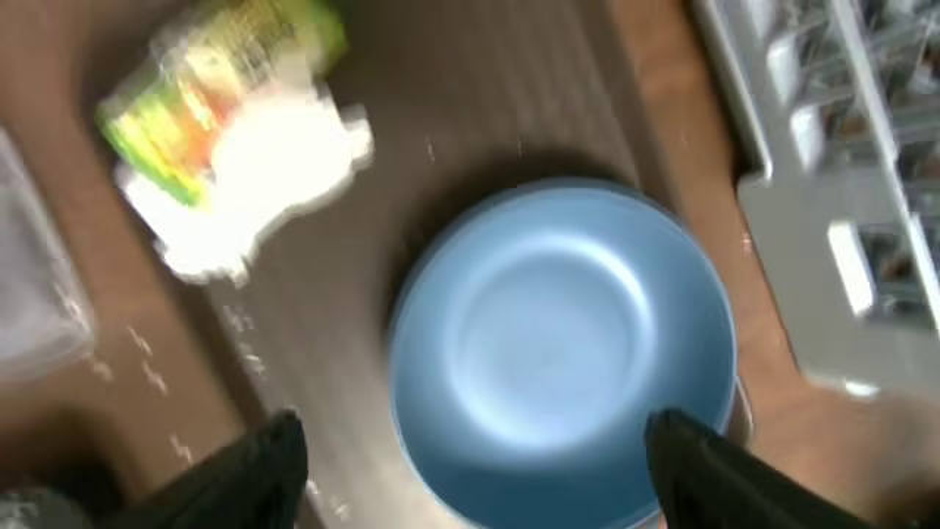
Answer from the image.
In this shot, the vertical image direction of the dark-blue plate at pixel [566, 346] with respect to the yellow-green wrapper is down.
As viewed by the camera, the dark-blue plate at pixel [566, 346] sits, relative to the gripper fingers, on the right.
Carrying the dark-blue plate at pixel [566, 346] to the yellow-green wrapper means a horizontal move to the left in the frame.
